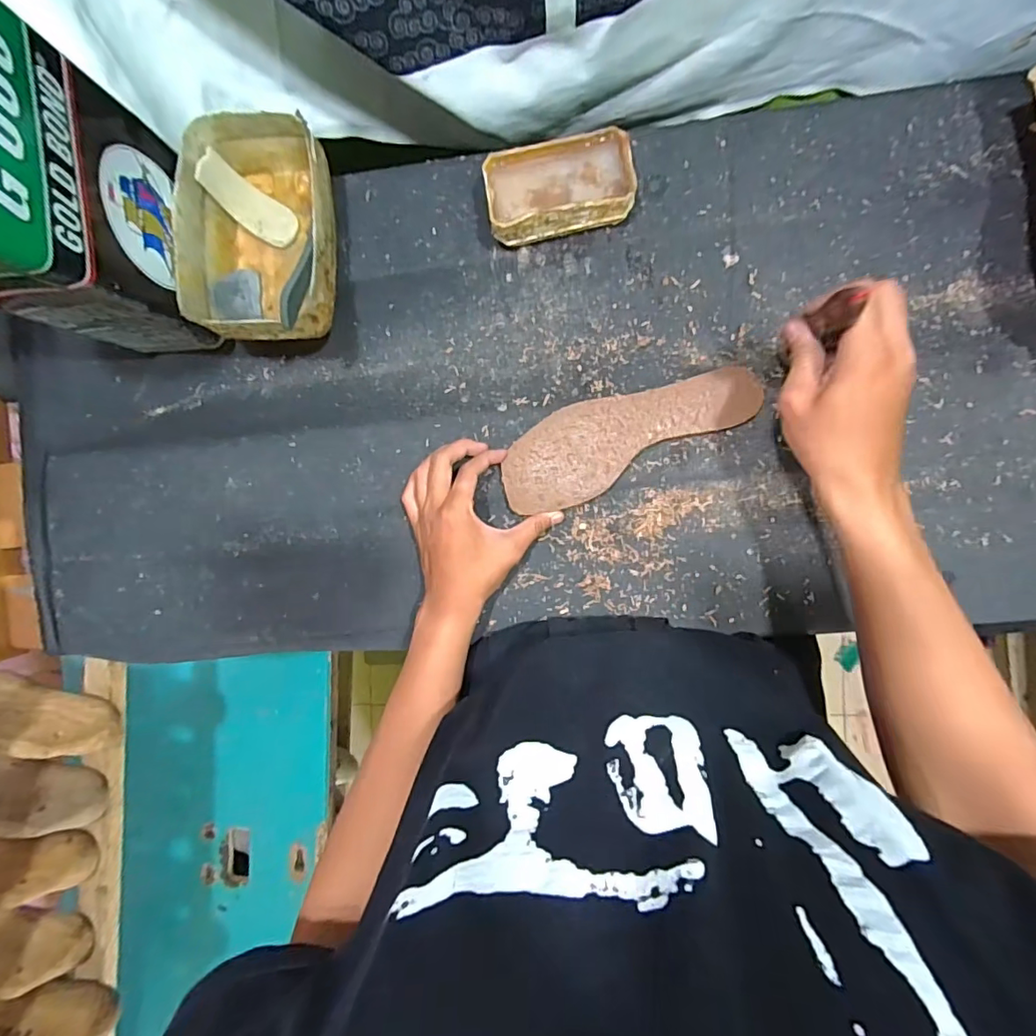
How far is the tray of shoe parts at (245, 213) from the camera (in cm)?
47.5
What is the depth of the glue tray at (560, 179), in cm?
46.6
